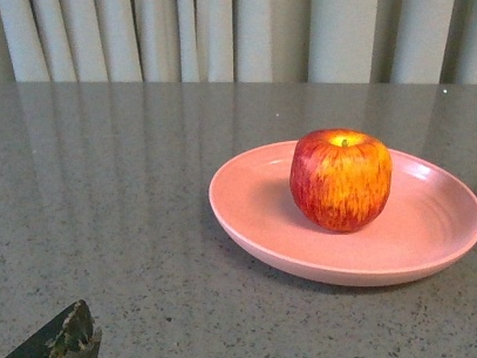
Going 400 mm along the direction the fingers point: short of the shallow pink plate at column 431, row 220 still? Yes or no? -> no
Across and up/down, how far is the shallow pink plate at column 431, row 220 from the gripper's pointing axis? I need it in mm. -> right by 135; down by 110
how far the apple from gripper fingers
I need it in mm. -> 215
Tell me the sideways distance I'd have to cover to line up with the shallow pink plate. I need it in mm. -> right by 135
